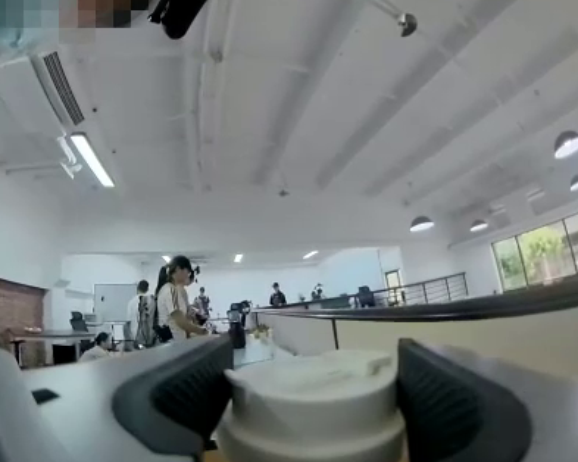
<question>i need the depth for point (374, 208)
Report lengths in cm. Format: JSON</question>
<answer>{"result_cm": 521}</answer>
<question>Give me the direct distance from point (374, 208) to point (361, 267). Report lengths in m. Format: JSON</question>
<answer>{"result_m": 1.59}</answer>
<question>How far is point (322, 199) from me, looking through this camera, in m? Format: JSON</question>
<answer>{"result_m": 4.93}</answer>
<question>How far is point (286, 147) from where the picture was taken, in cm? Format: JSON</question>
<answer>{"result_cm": 347}</answer>
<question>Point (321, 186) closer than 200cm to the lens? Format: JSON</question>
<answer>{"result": false}</answer>
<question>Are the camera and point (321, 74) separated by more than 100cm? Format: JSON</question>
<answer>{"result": true}</answer>
